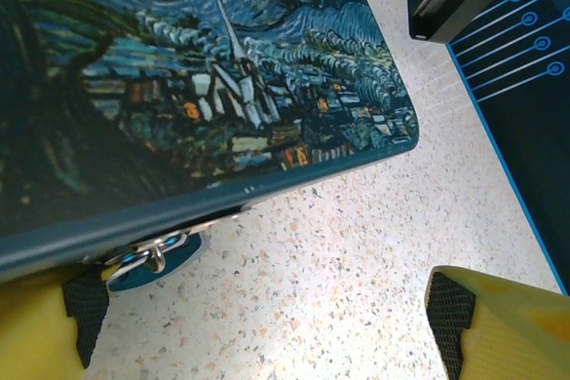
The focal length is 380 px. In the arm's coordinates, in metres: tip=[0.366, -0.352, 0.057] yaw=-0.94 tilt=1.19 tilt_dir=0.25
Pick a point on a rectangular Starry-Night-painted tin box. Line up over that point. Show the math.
Rectangular Starry-Night-painted tin box: at (239, 57)
Going straight down, the gripper lands at: (170, 306)
Error right in the image ≈ -0.038 m, ignoring height (the point only appears right of the landing spot because of the viewpoint)
Error up in the image ≈ 0.026 m
Image right, in the arm's axes = (cos(yaw), sin(yaw)) = (cos(-0.94), sin(-0.94)) = (0.590, -0.808)
Image up, in the arm's axes = (-sin(yaw), cos(yaw)) = (0.808, 0.590)
Move = error right · image right + error up · image up = -0.038 · (0.590, -0.808) + 0.026 · (0.808, 0.590) = (-0.001, 0.046) m
Goal = tip + move = (0.366, -0.352) + (-0.001, 0.046) = (0.365, -0.306) m
Distance to move = √((-0.001)² + 0.046²) = 0.046 m
Lined up to begin with (within 0.02 m)? 0.046 ≥ 0.02, so no
